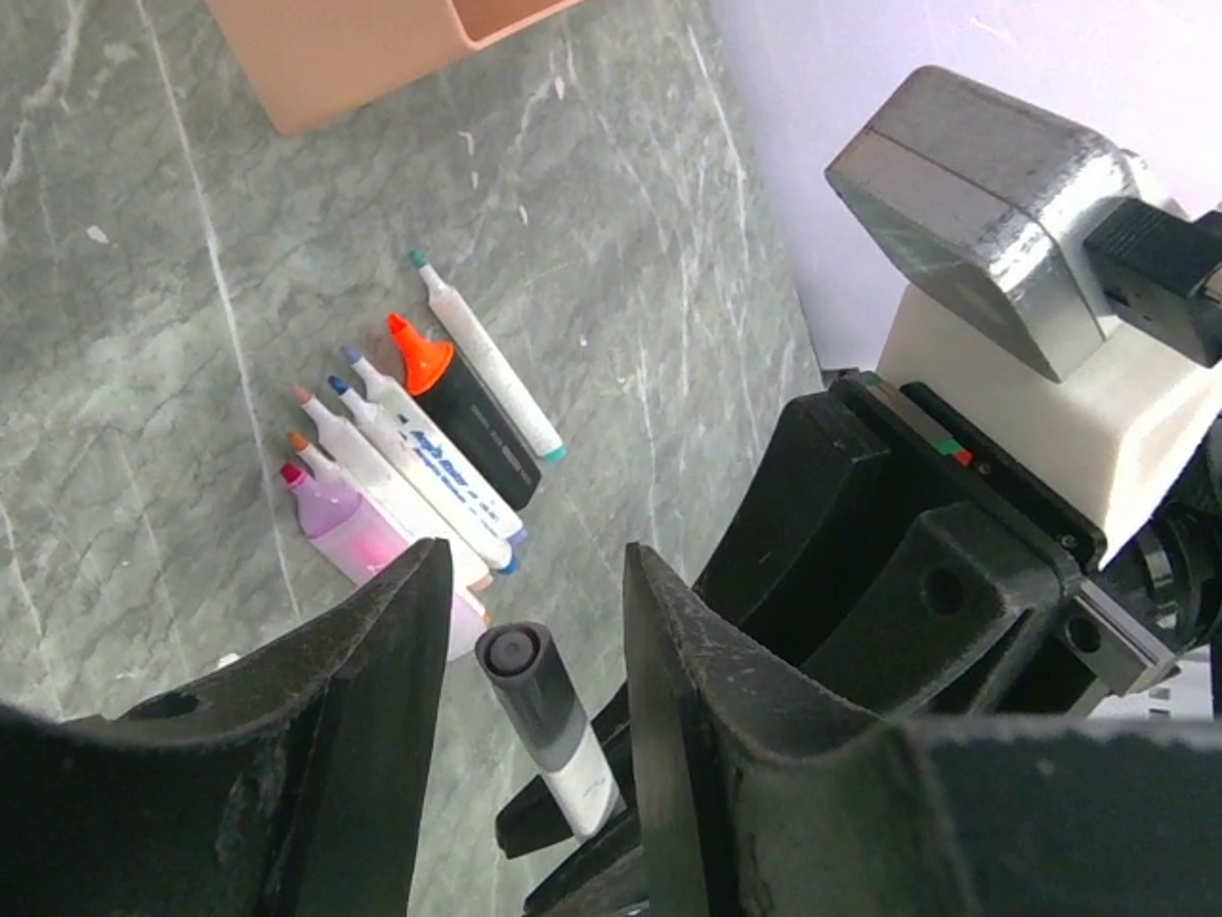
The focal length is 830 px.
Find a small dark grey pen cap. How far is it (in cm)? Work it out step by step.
Position in the image: (520, 658)
Opposite edges: (505, 709), (569, 676)
Apparent size = √((569 − 505)² + (709 − 676)²) = 72 px
Real size ≈ 1.2 cm
Depth = focal length × real size / apparent size = 830 × 1.2 / 72 = 13.8 cm
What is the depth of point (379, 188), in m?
0.307
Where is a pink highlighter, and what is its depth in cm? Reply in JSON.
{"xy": [350, 533], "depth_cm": 27.0}
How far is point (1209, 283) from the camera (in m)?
0.105
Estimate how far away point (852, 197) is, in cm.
13.7
